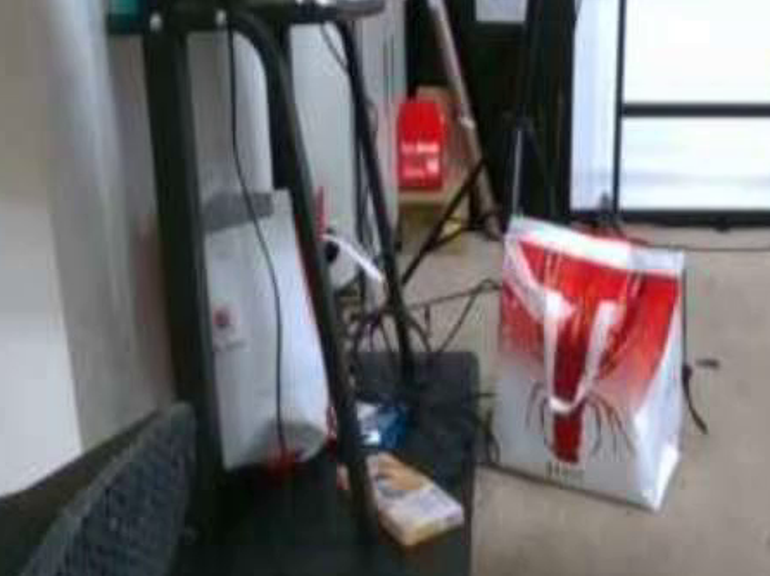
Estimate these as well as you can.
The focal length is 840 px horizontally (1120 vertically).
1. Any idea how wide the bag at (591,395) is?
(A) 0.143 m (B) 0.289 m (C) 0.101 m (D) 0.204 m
(B) 0.289 m
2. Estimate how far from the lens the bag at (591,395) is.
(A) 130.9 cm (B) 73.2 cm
(A) 130.9 cm
